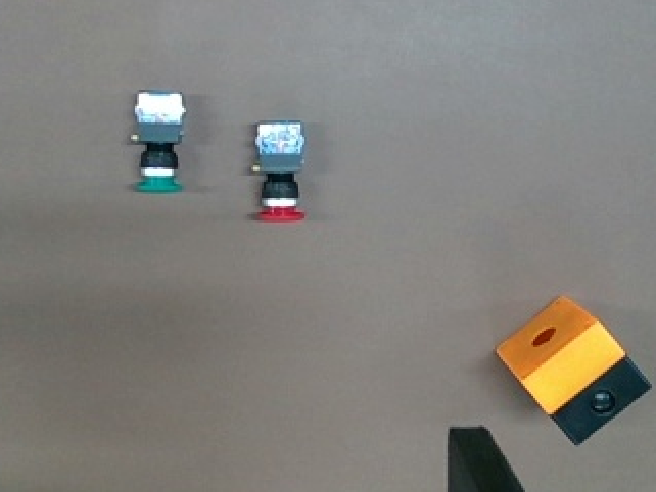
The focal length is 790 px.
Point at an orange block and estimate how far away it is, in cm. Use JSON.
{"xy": [560, 348], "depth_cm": 56.8}
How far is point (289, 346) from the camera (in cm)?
64.9
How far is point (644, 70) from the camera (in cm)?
61.9
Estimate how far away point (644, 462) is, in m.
0.653
